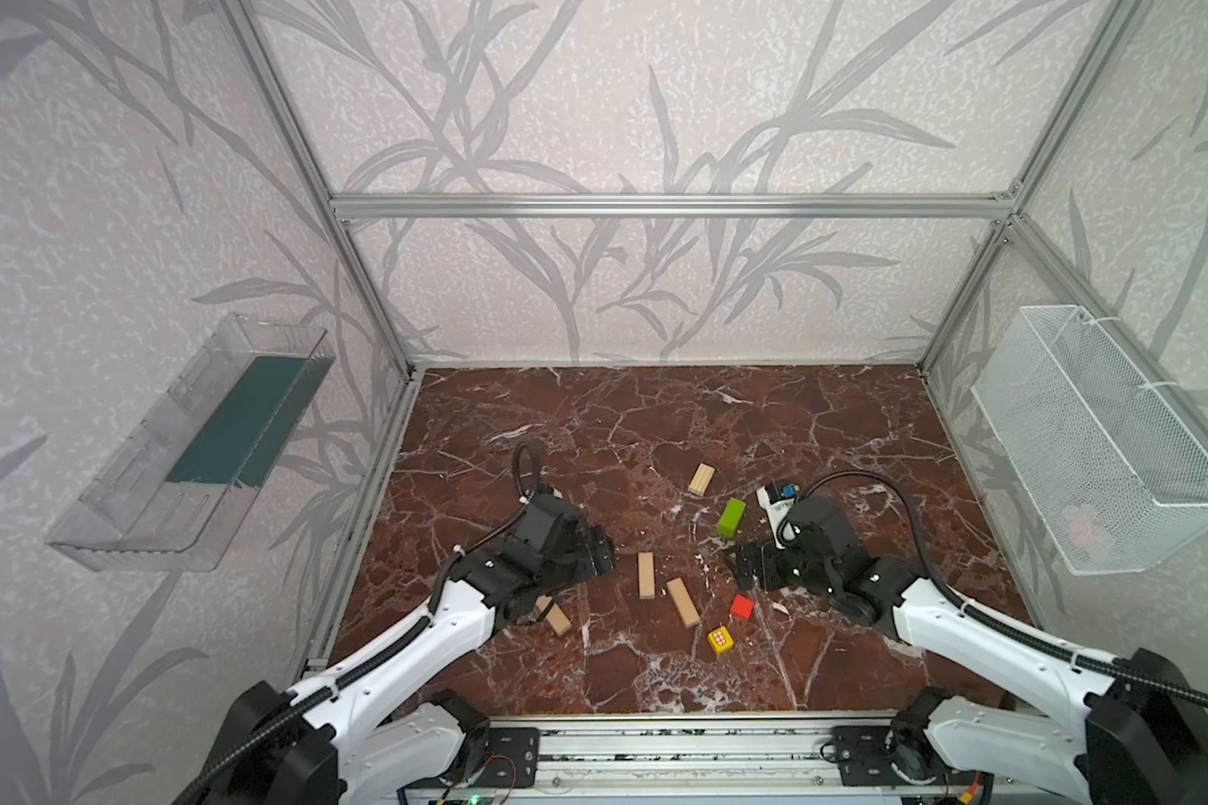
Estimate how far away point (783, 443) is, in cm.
110.7
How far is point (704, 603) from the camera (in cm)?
89.6
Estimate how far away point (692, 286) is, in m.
1.13
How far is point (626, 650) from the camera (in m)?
0.85
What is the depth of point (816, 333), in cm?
123.4
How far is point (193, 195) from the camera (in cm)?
70.3
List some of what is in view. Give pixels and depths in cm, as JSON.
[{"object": "red cube", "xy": [742, 606], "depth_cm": 88.7}, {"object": "clear plastic bin", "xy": [168, 493], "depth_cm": 64.8}, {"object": "yellow dice cube", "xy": [721, 639], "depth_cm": 84.0}, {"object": "white wire basket", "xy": [1088, 481], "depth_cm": 80.8}, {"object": "green block", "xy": [731, 515], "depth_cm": 97.8}, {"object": "grooved wood block", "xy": [704, 472], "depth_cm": 104.6}]
